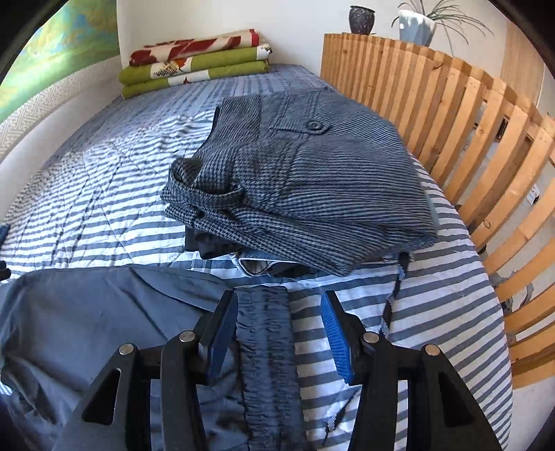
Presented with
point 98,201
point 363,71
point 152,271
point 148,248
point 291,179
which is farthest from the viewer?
point 363,71

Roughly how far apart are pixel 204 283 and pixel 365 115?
24.5cm

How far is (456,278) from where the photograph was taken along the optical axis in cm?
20.3

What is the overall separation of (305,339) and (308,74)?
1.181 m

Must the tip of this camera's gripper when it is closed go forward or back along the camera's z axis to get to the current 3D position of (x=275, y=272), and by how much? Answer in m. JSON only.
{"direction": "forward", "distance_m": 0.068}

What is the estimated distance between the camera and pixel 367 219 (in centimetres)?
13.4

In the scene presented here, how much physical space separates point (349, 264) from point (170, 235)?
20.0cm

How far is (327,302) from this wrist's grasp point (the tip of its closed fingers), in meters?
0.035

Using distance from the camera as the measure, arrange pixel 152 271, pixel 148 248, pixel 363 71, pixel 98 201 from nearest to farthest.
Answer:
pixel 152 271, pixel 148 248, pixel 98 201, pixel 363 71

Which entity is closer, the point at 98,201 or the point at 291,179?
the point at 291,179

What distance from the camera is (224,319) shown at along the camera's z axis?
88mm

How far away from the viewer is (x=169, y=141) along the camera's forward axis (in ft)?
1.214

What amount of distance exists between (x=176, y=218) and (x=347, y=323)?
5.61 inches

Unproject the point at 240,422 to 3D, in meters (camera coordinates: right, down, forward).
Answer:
(-0.029, 0.137, 0.117)

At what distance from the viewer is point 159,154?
0.342m

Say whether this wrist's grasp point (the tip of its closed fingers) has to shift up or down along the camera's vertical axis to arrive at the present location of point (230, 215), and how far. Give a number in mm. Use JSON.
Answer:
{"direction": "up", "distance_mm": 54}

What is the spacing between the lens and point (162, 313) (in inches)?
6.63

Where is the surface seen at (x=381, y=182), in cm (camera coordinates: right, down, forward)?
(7.6, -4.3, 14.1)

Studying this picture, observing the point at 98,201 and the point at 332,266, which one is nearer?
the point at 332,266

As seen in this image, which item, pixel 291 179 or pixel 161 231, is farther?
pixel 161 231

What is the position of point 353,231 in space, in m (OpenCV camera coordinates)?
(0.052, -0.006, 0.141)

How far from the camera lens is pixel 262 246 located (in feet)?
0.487

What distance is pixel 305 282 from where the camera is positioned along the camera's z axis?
0.672 feet

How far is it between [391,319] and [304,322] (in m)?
0.088

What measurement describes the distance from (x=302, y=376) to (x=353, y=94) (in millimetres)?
814

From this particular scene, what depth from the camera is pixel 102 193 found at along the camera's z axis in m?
0.284

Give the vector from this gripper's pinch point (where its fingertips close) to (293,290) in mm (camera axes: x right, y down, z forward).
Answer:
(14, 10, 70)
